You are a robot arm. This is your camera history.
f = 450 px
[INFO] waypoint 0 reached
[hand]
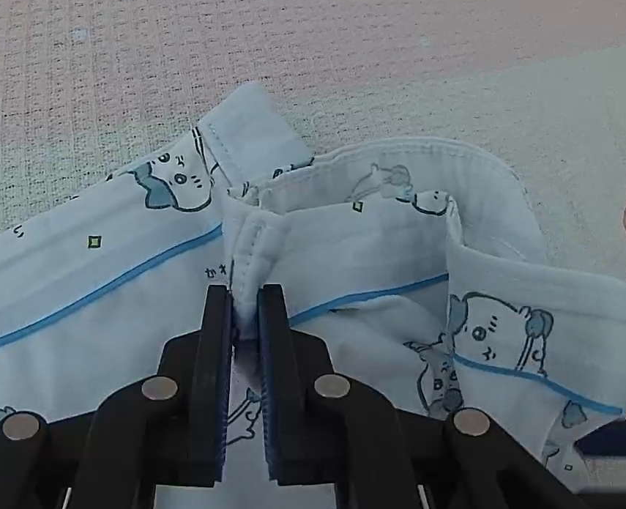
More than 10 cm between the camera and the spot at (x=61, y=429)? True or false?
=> false
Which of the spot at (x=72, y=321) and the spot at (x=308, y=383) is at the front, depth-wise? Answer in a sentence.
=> Comparing the spot at (x=72, y=321) and the spot at (x=308, y=383), the smaller distance from the camera belongs to the spot at (x=308, y=383).
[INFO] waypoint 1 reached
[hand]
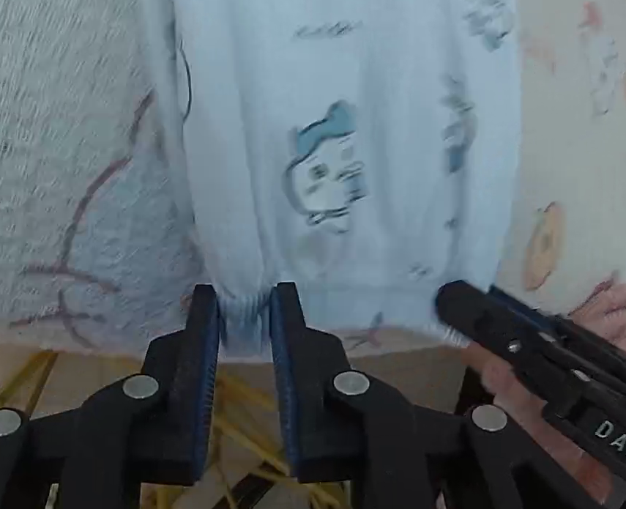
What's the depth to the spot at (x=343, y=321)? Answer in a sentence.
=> Looking through the camera, the spot at (x=343, y=321) is about 16.6 cm away.
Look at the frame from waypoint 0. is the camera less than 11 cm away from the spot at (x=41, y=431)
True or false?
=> true
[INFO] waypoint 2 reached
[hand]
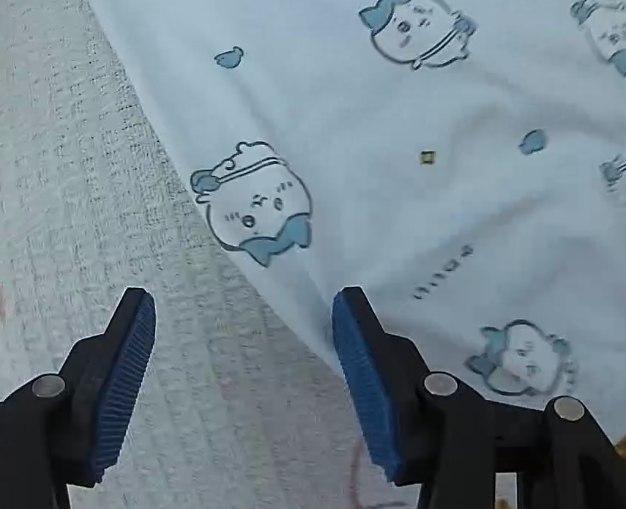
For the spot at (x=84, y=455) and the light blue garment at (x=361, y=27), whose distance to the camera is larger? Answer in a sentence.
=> Of the spot at (x=84, y=455) and the light blue garment at (x=361, y=27), the more remote from the camera is the light blue garment at (x=361, y=27).
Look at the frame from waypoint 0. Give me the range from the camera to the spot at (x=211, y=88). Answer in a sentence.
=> In camera coordinates, the spot at (x=211, y=88) has a depth of 19.1 cm.
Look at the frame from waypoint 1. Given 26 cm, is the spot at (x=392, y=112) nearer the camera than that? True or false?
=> true
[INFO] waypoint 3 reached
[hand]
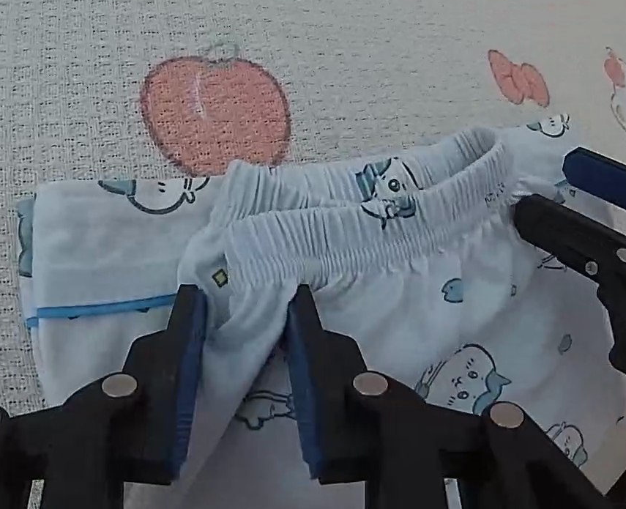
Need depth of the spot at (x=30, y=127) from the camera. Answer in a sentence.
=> By my estimate, the spot at (x=30, y=127) is 12.1 cm from the camera.
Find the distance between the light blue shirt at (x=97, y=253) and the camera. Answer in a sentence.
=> The light blue shirt at (x=97, y=253) is at a depth of 11.1 cm.
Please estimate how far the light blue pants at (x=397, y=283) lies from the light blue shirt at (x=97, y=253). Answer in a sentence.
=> Measured in 3D, the distance from the light blue pants at (x=397, y=283) to the light blue shirt at (x=97, y=253) is 8.7 cm.
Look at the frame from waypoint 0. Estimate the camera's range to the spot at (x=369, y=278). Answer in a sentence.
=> The camera's distance to the spot at (x=369, y=278) comes out to 14.3 cm.
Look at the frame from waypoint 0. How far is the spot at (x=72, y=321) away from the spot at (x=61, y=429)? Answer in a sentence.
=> The spot at (x=72, y=321) and the spot at (x=61, y=429) are 7.1 cm apart.
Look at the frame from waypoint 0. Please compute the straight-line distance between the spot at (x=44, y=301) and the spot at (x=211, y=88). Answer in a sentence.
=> Between the spot at (x=44, y=301) and the spot at (x=211, y=88), the distance is 12.0 cm.
